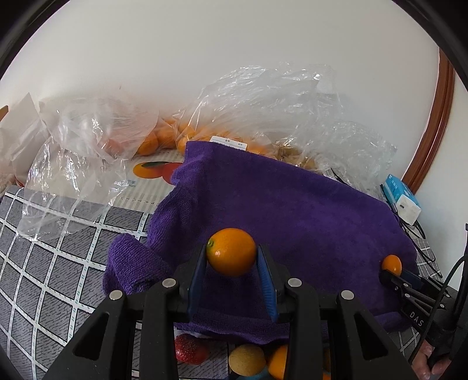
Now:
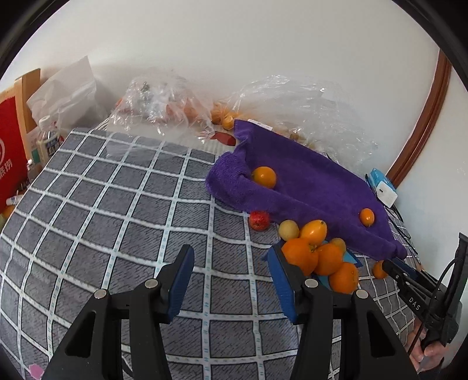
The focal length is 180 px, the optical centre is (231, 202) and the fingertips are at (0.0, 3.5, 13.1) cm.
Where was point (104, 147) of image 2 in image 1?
[25, 216]
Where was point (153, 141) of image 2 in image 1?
[66, 202]
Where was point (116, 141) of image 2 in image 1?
[33, 206]
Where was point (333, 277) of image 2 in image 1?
out of view
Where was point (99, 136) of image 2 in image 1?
[22, 199]
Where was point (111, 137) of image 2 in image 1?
[30, 200]
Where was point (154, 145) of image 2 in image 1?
[65, 209]
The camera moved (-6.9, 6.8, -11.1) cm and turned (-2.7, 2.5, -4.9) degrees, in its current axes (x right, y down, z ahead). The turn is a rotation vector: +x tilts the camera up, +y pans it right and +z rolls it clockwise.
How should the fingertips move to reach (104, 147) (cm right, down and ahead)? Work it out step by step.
In image 1: (25, 216)
Lens distortion: too large to triangulate
Estimated depth: about 20.1 cm
Right of the camera: about -17.9 cm
Down from the camera: about -7.8 cm
Offset = (right, down, depth) - fingertips = (-17.9, -7.8, 20.1) - (0.0, 3.5, 13.1) = (-17.9, -11.3, 7.0) cm
Would the fingertips close on that exact spot? no
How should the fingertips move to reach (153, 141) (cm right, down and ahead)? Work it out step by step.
In image 1: (66, 202)
Lens distortion: too large to triangulate
Estimated depth: about 23.7 cm
Right of the camera: about -11.4 cm
Down from the camera: about -9.1 cm
Offset = (right, down, depth) - fingertips = (-11.4, -9.1, 23.7) - (0.0, 3.5, 13.1) = (-11.4, -12.6, 10.6) cm
Would the fingertips close on that exact spot? no
